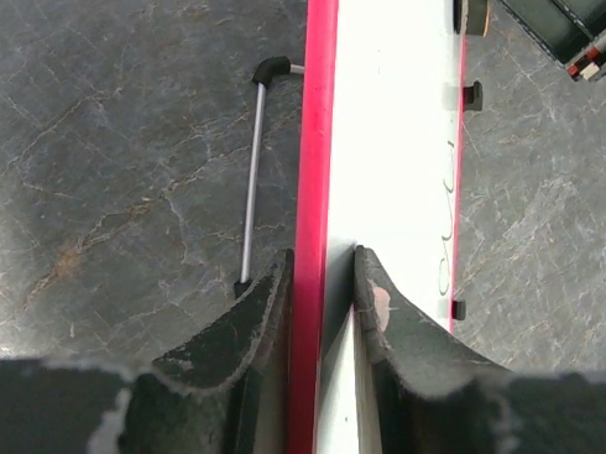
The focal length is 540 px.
Input: Give the distance from the end effector fingertips to the thin metal rod seen at (260, 102).
Options: 8 inches | 4 inches | 2 inches
Output: 8 inches
